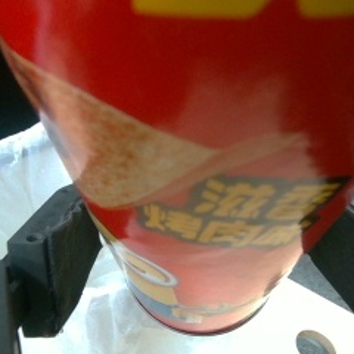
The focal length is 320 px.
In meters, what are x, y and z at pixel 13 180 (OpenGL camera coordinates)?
(-0.142, -0.003, -0.276)

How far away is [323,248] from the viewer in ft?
0.29

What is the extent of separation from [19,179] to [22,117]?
106.2 centimetres

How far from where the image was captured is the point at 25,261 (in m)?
0.07

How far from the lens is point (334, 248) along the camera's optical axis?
0.09 m

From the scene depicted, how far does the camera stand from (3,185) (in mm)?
268

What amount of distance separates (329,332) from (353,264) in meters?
0.41

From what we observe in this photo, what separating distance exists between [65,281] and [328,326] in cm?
44.9

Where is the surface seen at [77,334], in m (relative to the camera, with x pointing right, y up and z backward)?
(-0.048, -0.076, -0.154)

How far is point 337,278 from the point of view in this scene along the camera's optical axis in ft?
0.28

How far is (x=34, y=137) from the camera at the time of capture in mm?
288

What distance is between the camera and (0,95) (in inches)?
44.48

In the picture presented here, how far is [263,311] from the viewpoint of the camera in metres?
0.43

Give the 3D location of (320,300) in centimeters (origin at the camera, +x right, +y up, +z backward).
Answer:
(20.5, -17.6, -45.7)

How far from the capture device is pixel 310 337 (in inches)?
16.41

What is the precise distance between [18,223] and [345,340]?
1.360ft
